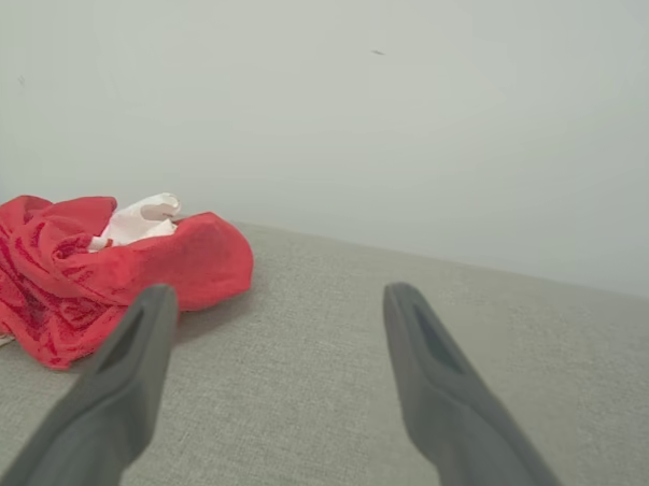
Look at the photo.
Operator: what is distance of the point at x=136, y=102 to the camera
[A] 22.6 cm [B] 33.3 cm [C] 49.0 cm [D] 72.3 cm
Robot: D
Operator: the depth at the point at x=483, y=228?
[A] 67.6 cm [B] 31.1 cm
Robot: A
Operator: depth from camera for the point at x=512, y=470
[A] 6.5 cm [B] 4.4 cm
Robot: A
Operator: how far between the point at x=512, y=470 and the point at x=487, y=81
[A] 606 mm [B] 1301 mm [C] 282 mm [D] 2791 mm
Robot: A
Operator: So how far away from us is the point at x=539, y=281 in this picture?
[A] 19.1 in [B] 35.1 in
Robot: A
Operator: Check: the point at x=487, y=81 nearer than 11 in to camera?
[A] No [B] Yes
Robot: A
